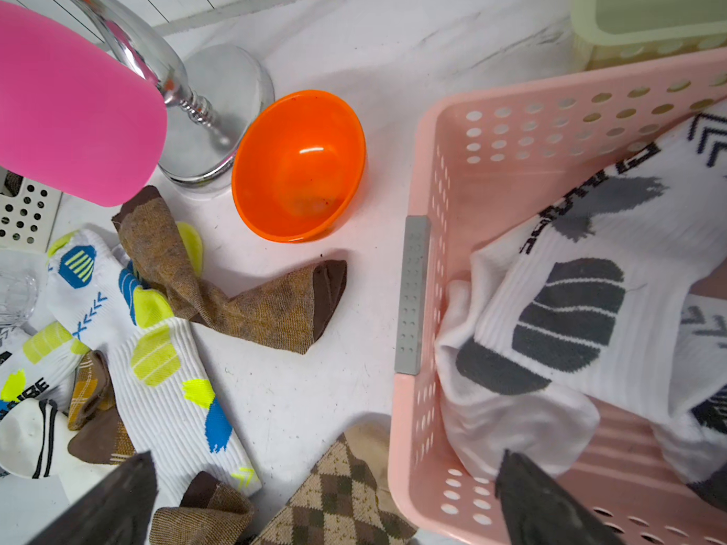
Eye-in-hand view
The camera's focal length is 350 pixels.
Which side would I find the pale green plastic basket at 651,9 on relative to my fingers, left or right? Right
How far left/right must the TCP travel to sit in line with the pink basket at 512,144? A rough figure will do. 12 cm right
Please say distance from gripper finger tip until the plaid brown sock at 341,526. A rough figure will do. 20 cm
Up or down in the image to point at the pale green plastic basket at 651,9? Up
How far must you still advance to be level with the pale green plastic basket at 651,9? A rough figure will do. 22 cm
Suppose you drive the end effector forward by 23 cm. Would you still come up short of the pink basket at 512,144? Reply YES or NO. NO
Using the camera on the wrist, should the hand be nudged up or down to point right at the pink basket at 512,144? Up
